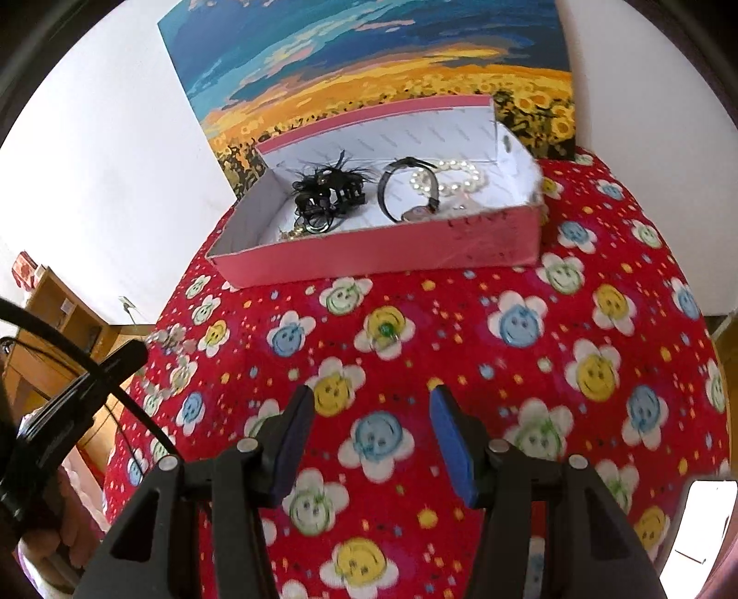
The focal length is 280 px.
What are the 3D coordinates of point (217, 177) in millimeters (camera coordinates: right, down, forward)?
(-282, -264, 420)

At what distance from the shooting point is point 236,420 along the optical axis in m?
0.176

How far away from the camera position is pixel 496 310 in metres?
0.167

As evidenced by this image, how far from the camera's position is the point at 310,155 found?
0.293 m

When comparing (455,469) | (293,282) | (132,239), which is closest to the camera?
(455,469)

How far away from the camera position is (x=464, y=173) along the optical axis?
0.829ft

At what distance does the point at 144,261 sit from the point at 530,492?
103.0 centimetres

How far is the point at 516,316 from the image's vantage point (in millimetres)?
160

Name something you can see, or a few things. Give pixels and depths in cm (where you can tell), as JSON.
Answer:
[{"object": "bracelet", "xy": [171, 347]}, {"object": "box", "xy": [382, 254], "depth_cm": 19.3}, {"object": "small green ring", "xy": [386, 330]}]

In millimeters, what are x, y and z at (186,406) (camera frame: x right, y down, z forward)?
(-159, 75, 199)

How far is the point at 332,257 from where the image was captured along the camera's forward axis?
20.2cm

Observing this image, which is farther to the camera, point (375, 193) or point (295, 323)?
point (375, 193)

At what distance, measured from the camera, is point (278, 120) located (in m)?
0.286

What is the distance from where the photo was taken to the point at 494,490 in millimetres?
60

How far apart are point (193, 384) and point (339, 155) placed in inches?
11.37

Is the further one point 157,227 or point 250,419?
point 157,227

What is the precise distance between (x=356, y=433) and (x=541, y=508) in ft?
0.357

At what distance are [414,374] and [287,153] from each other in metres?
0.294
